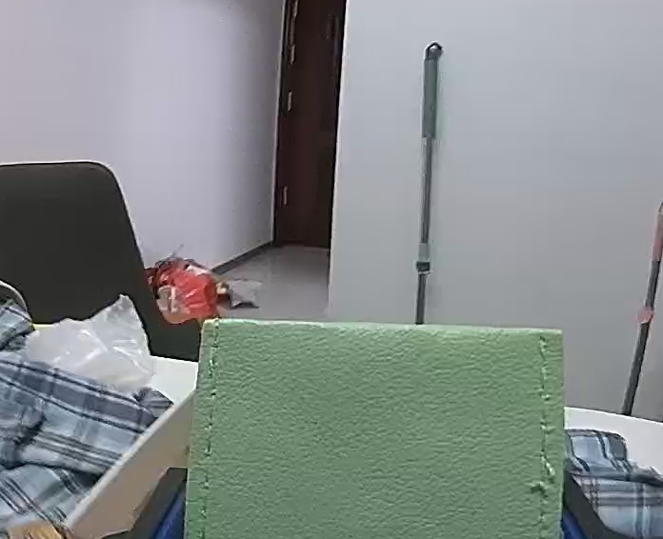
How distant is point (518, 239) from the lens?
1.409 m

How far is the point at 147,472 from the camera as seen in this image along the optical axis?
1.160 ft

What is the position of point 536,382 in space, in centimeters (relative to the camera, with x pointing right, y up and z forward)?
(3.7, -2.0, 9.9)

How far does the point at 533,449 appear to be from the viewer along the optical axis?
3.75 inches

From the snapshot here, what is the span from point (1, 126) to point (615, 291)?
207.4 cm

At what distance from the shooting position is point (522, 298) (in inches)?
56.32

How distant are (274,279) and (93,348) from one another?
3.209 metres

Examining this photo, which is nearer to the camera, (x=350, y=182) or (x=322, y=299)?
(x=350, y=182)

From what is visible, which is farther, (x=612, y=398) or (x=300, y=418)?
(x=612, y=398)

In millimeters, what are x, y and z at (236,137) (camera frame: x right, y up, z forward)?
(-627, 876, 3777)

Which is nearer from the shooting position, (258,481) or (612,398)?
(258,481)

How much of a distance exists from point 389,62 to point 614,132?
58.8 centimetres

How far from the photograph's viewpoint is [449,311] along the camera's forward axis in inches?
58.82

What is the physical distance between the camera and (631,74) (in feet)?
4.082

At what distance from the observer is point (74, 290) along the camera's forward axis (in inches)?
41.28

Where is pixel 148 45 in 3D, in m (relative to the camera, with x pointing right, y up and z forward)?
(-0.911, 1.124, 2.663)

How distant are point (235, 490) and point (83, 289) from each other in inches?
41.67

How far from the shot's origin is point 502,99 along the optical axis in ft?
4.455

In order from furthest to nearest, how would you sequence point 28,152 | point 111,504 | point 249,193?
point 249,193, point 28,152, point 111,504

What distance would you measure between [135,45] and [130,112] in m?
0.335

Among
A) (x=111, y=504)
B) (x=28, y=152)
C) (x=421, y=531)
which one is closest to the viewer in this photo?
(x=421, y=531)

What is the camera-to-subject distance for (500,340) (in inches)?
4.06

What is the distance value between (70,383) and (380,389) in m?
0.396
